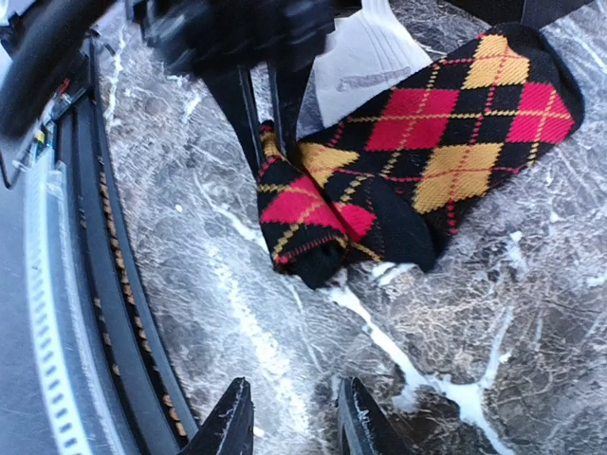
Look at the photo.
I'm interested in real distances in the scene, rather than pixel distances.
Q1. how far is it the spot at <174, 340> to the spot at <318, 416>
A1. ~8.4 cm

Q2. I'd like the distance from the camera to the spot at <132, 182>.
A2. Around 21.7 cm.

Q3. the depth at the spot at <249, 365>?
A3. Its depth is about 14.1 cm.

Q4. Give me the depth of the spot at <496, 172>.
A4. I'd estimate 13.4 cm.

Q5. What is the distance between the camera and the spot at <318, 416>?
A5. I'd say 12.4 cm.

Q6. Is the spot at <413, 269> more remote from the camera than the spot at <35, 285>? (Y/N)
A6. N

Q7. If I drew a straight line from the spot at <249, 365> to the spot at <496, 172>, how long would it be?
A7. Just about 14.9 cm.

